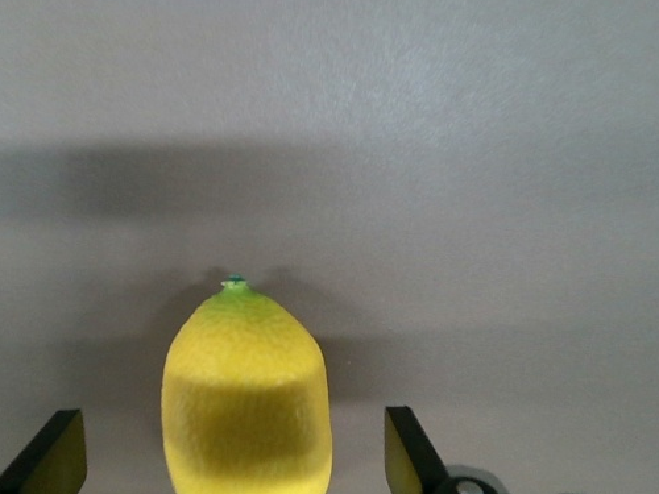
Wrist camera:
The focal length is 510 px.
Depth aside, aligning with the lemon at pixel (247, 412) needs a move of 0.004 metres to the right and 0.008 metres up.
